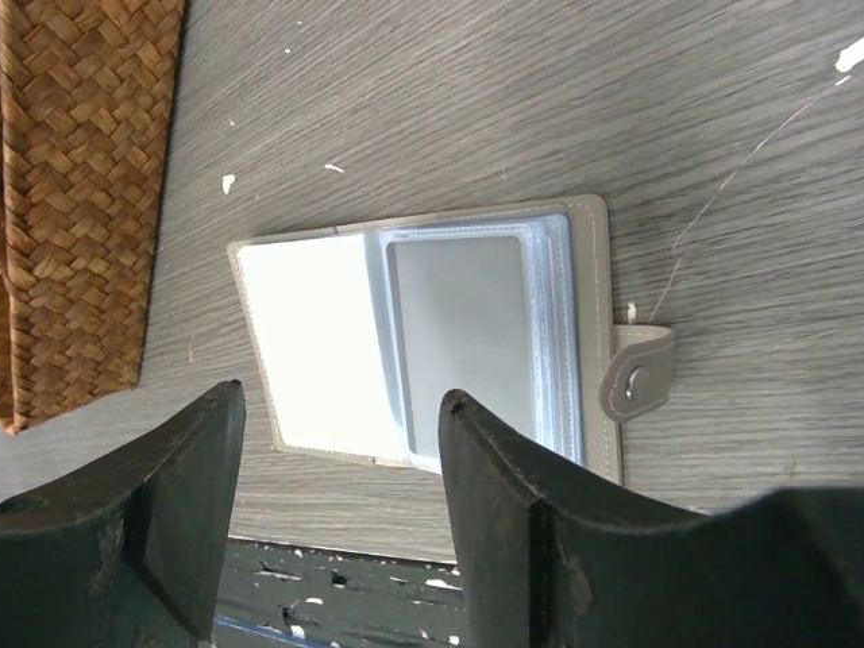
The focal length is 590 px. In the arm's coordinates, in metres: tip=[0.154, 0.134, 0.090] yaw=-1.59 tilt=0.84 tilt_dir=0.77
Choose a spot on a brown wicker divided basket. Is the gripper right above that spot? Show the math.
Brown wicker divided basket: pixel (10, 91)
Going straight down, the gripper lands at: (479, 326)
Gap right in the image ≈ -0.161 m
Gap up in the image ≈ 0.081 m
Image right, in the arm's axes = (cos(yaw), sin(yaw)) = (cos(-1.59), sin(-1.59)) = (-0.019, -1.000)
Image up, in the arm's axes = (-sin(yaw), cos(yaw)) = (1.000, -0.019)
Move = gap right × image right + gap up × image up = -0.161 × (-0.019, -1.000) + 0.081 × (1.000, -0.019) = (0.084, 0.159) m
Goal = tip + move = (0.154, 0.134) + (0.084, 0.159) = (0.238, 0.293) m
Distance to move = √(0.084² + 0.159²) = 0.180 m
Lined up (within 0.02 m)? 0.180 ≥ 0.02, so no
